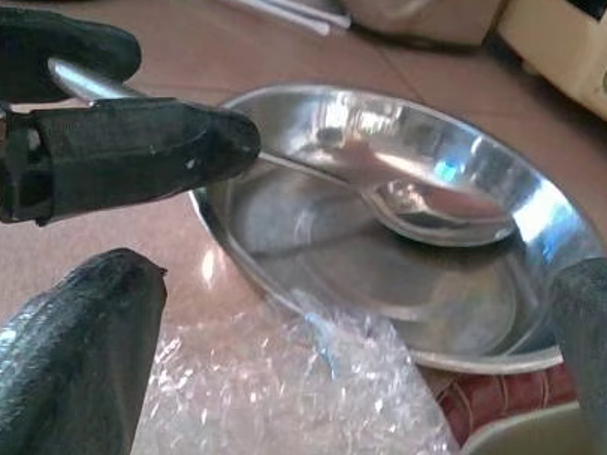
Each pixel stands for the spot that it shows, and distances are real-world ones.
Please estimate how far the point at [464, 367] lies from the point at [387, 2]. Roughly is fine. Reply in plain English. About 11 in.
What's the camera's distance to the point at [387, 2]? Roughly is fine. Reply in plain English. It's about 15 in away.
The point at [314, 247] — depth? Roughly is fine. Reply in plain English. About 9 in.
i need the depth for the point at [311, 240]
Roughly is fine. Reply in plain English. I'd say 9 in.
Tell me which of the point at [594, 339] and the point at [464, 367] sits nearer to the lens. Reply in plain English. The closer one is the point at [594, 339].
